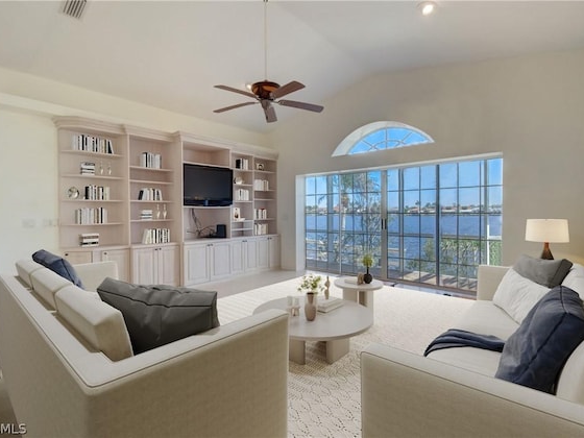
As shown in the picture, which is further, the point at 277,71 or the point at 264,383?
the point at 277,71

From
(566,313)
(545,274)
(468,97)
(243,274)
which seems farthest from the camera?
(243,274)

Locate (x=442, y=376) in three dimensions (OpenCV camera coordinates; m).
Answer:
(0.51, 0.53, 1.07)

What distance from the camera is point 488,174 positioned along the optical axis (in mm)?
4884

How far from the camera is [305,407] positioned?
209 cm

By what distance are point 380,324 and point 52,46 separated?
199 inches

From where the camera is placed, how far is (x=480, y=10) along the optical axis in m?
3.44

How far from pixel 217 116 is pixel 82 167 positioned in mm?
2543

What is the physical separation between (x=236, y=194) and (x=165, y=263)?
2.01 meters

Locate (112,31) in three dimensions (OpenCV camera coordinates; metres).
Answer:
(-2.16, -2.25, 3.76)

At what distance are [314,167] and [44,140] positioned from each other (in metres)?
4.43

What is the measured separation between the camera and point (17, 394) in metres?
1.69

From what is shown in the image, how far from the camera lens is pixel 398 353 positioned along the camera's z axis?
1.24m

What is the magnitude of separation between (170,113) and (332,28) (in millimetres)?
3066

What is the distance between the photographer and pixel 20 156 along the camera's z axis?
13.0ft

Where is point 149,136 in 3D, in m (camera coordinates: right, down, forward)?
(-2.27, -1.32, 5.00)

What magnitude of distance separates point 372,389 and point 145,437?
814 millimetres

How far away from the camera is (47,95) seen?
4.21 meters

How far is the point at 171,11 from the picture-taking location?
3.68 meters

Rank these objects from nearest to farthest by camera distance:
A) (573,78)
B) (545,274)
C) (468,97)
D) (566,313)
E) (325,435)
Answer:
(566,313), (325,435), (545,274), (573,78), (468,97)

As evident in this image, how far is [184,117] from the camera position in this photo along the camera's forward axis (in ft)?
19.0

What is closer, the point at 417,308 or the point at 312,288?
the point at 312,288

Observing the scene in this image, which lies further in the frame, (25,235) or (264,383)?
(25,235)
